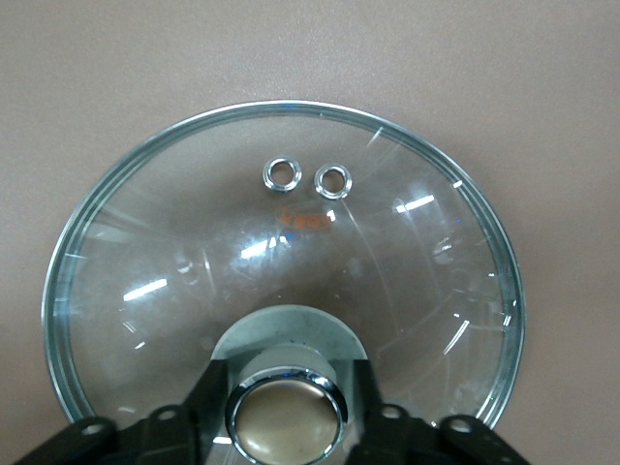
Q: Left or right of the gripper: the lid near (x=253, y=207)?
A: left
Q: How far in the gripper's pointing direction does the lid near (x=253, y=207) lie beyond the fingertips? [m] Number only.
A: 0.018
